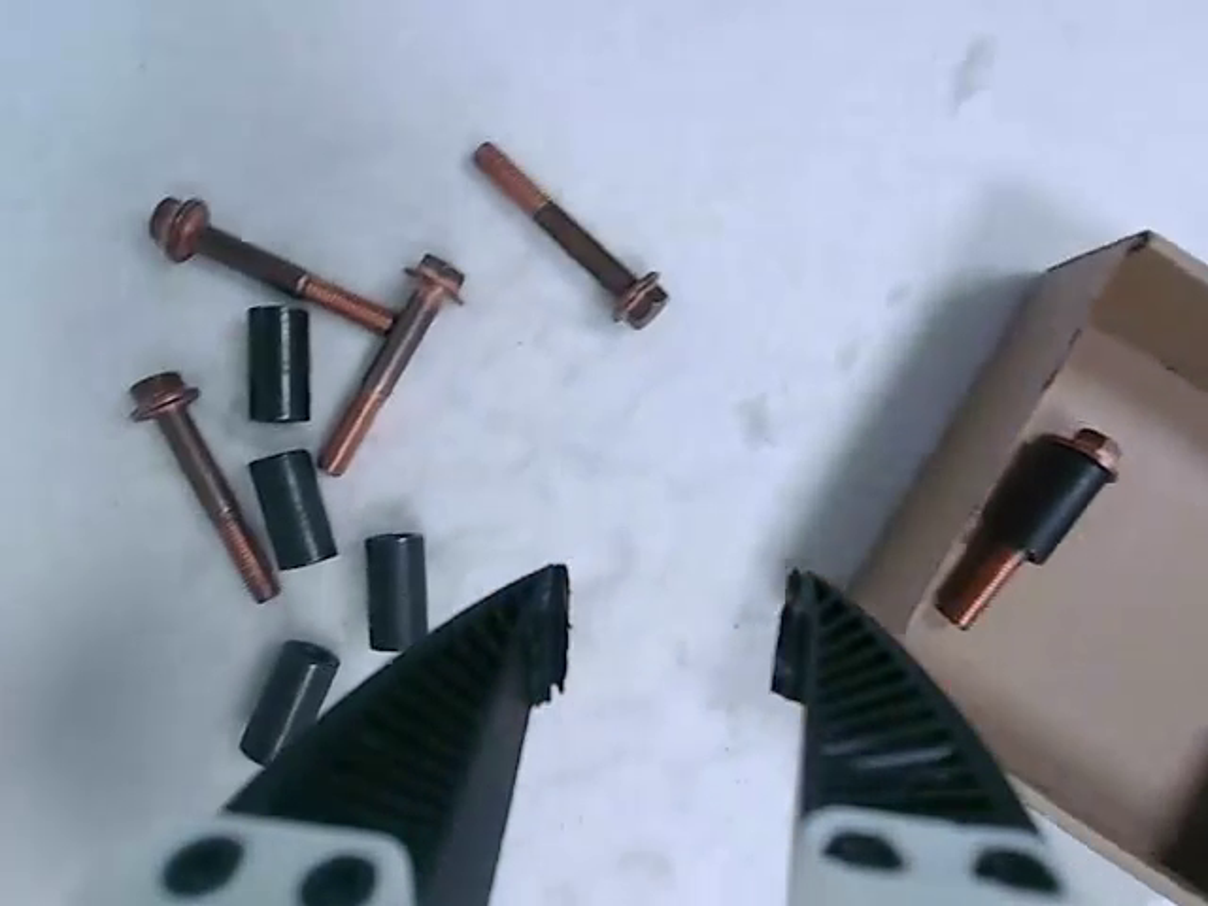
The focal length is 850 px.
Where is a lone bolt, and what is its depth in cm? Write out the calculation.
Pixel: (569, 234)
Edge pixels: (475, 167), (657, 314)
Size in pixels = sqrt((657 - 475)^2 + (314 - 167)^2) = 234 px
Actual size ≈ 7.1 cm
Depth = focal length * actual size / size in pixels = 850 * 7.1 / 234 = 25.8 cm
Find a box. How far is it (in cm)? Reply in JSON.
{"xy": [1152, 661], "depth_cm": 27.2}
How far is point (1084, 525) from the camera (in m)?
0.269
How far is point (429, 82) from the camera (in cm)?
25.5
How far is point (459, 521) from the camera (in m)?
0.258
